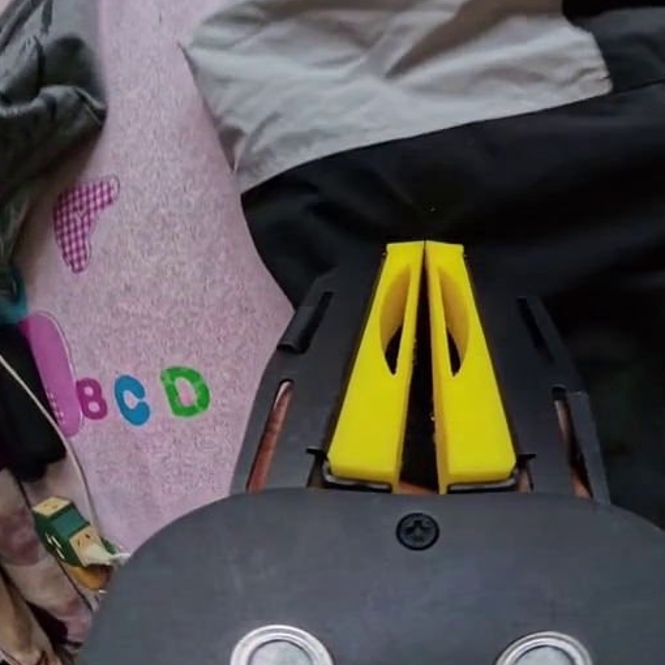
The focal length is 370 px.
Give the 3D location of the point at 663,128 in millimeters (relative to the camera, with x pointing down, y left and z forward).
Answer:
(-98, -167, 114)

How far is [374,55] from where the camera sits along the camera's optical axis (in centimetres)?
16.1

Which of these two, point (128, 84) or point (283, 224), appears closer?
point (283, 224)

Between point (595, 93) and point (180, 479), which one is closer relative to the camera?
point (595, 93)

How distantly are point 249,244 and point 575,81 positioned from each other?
22.2 centimetres

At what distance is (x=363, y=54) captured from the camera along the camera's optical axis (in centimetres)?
16.5

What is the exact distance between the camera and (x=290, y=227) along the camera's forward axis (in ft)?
0.624

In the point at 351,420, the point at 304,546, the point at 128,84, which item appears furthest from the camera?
the point at 128,84

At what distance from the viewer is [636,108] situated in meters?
0.118

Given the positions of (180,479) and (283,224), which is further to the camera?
(180,479)

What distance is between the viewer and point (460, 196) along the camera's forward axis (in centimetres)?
15.7

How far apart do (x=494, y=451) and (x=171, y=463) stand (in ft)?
0.940

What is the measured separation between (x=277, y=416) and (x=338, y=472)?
0.019m

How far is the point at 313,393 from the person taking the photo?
0.264ft

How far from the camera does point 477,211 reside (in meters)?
0.158

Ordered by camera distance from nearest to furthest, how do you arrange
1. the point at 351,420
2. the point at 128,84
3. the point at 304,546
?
the point at 304,546 → the point at 351,420 → the point at 128,84

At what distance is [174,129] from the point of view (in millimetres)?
246

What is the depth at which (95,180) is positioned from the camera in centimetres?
27.3

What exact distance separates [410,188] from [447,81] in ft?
0.205

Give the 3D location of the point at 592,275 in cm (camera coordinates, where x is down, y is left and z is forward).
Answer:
(-2.4, -12.9, 15.1)

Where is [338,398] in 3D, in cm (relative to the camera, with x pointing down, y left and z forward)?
(1.4, -0.1, 7.9)

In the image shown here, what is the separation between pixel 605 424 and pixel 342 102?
0.813ft

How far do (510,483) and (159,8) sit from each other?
16.44 inches
